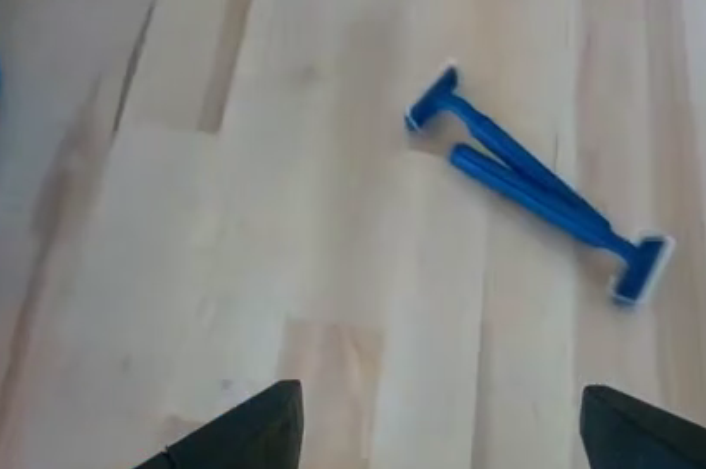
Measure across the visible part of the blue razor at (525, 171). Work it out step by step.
Real size: about 14.5 cm
Opposite edges: (428, 90), (655, 281)
Size in the image = sqrt((655 - 428)^2 + (281 - 90)^2) = 297 px
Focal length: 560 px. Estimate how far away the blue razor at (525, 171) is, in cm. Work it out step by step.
Depth = focal length * real size / size in the image = 560 * 14.5 / 297 = 27.3 cm
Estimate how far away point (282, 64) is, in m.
0.27
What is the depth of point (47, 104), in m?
0.24
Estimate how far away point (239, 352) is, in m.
0.23
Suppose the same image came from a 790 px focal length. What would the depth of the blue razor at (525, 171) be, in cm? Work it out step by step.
Depth = focal length * real size / size in the image = 790 * 14.5 / 297 = 38.6 cm
